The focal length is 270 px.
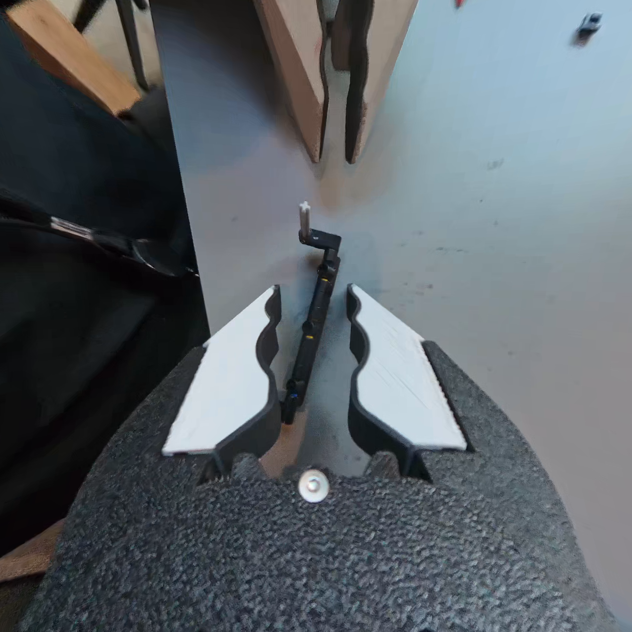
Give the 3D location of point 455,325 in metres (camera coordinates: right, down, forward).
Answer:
(0.076, 0.005, 0.144)

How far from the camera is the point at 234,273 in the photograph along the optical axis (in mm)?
167

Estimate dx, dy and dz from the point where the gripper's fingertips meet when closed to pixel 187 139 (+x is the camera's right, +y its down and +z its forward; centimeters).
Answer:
(-8.7, -10.7, 2.8)

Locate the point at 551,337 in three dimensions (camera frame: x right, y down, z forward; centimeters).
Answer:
(12.1, 1.1, 13.7)

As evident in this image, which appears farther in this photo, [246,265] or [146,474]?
[246,265]

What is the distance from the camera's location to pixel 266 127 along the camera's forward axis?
17.3 cm

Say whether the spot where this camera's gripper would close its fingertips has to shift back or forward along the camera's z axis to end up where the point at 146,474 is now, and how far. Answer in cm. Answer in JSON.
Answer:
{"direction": "back", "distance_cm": 9.6}

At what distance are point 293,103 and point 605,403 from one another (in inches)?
8.08

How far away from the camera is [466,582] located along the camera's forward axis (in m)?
0.040

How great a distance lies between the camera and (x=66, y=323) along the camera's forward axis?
0.148m

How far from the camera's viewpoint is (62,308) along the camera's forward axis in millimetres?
146

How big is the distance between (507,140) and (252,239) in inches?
6.18

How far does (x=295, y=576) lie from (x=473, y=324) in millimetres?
140

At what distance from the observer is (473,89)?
0.506ft

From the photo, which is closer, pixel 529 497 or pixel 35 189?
pixel 529 497

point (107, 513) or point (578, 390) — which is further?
point (578, 390)

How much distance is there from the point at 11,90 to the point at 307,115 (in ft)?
0.543

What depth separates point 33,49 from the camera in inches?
19.91

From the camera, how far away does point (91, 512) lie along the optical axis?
51 millimetres

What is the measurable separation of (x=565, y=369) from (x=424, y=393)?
11.1 cm

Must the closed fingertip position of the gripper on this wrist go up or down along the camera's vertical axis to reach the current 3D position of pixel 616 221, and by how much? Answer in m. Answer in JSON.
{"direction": "up", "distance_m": 0.035}

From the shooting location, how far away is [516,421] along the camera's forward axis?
0.136 metres

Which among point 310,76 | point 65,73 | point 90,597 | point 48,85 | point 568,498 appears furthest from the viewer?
point 65,73

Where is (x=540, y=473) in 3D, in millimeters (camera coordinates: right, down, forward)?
(49, 34, 58)

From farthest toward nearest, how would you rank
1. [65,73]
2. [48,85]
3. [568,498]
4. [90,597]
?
[65,73] > [48,85] > [568,498] > [90,597]

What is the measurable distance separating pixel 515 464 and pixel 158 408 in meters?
0.088

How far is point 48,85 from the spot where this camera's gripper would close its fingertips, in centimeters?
20.7
